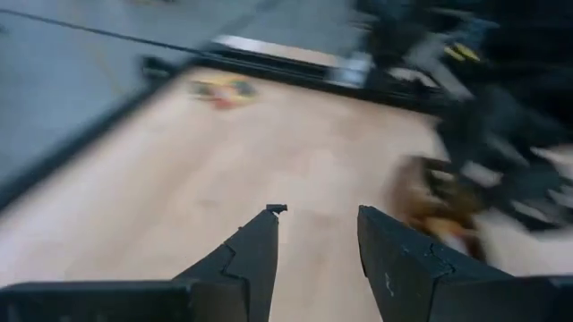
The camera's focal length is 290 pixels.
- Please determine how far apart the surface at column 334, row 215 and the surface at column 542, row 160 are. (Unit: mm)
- Best guess: 198 millimetres.
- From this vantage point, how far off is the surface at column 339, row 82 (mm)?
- That's 541 millimetres.
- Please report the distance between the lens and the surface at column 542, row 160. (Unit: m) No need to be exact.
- I'd say 0.21 metres.
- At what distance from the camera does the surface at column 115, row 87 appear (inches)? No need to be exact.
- Around 82 inches.
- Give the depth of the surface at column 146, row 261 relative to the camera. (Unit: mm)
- Around 287 millimetres.
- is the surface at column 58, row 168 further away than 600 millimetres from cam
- no
